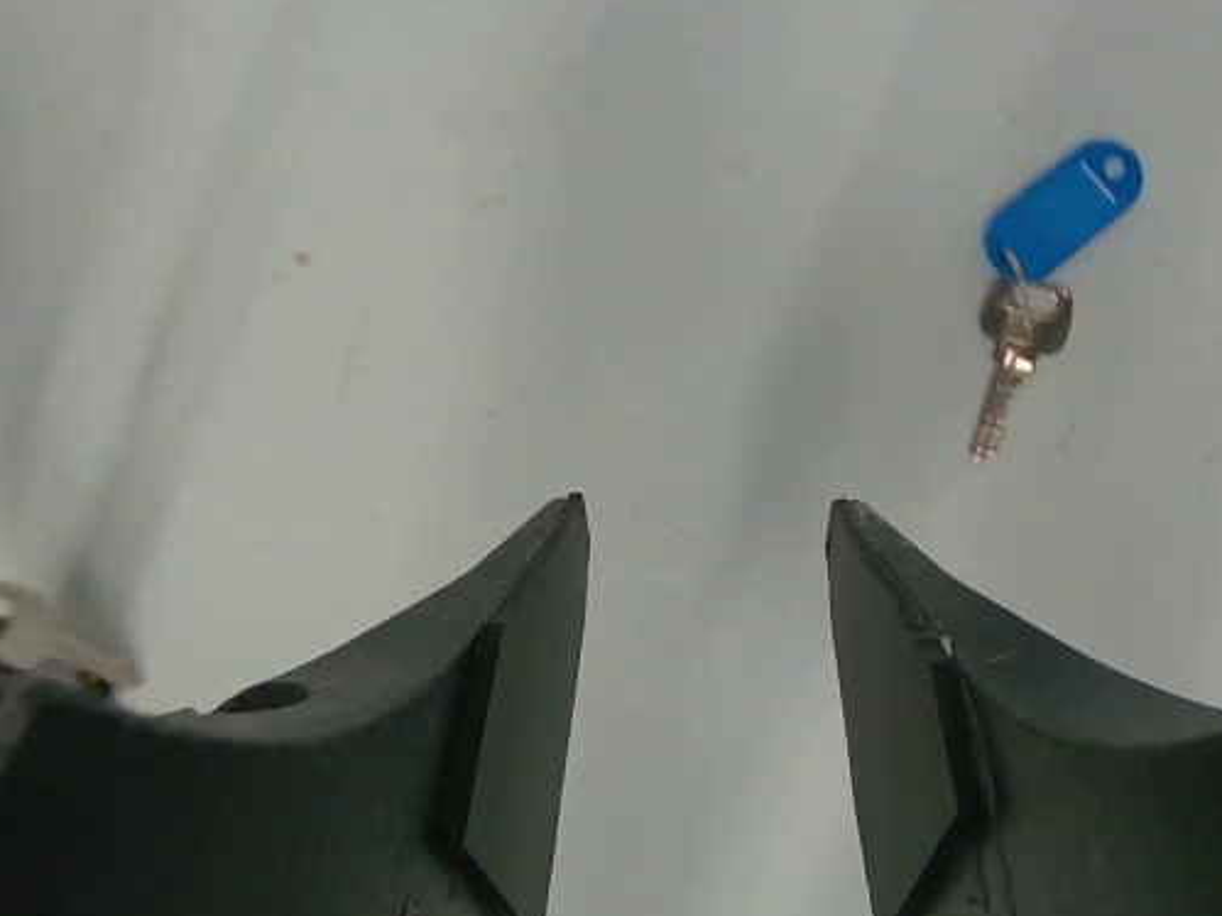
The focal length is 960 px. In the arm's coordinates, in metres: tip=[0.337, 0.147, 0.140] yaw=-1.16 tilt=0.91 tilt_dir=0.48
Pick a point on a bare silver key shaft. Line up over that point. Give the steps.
Bare silver key shaft: at (1027, 329)
Where the gripper would land: (749, 474)
Gap right in the picture ≈ 0.080 m
Gap up in the picture ≈ 0.041 m
Picture right, in the arm's axes = (cos(yaw), sin(yaw)) = (cos(-1.16), sin(-1.16)) = (0.399, -0.917)
Picture up, in the arm's axes = (-sin(yaw), cos(yaw)) = (0.917, 0.399)
Move = gap right × picture right + gap up × picture up = 0.080 × (0.399, -0.917) + 0.041 × (0.917, 0.399) = (0.070, -0.057) m
Target = tip + move = (0.337, 0.147) + (0.070, -0.057) = (0.407, 0.090) m
Distance to move = √(0.070² + (-0.057)²) = 0.090 m
Lined up to begin with (within 0.02 m)? 0.090 ≥ 0.02, so no
